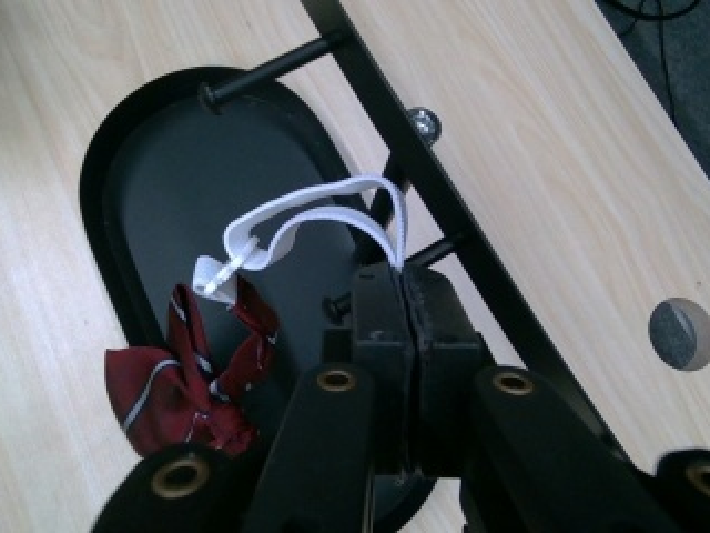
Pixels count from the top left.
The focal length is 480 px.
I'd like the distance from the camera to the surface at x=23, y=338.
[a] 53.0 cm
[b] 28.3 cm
b
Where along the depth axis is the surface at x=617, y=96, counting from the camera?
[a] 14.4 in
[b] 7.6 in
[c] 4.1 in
a
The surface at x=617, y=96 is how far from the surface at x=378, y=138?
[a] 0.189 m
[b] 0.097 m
a
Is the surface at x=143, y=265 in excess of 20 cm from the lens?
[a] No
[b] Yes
b
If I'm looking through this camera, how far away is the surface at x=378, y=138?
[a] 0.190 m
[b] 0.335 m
b
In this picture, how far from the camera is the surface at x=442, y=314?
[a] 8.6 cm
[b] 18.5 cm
a
